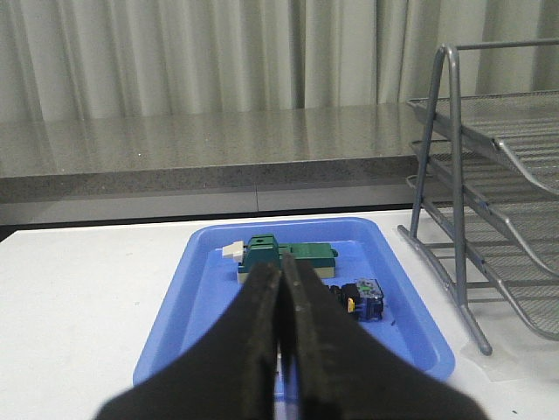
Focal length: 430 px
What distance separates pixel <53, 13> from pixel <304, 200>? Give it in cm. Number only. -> 98.4
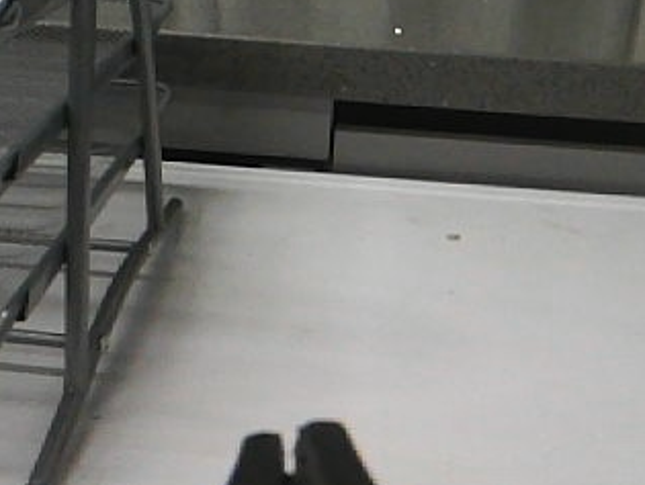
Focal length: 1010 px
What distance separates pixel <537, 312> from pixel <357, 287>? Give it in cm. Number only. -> 9.7
